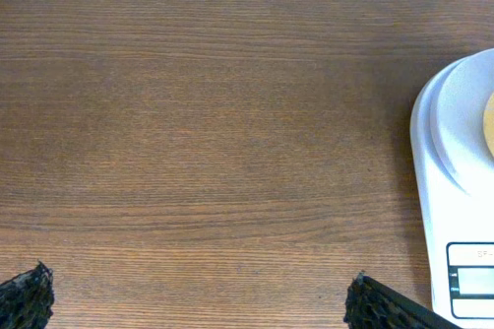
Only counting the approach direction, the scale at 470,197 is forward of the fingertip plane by 6 inches.
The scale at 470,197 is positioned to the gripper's right.
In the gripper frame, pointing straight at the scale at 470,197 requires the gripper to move down.
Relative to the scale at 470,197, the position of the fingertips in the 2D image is lower.
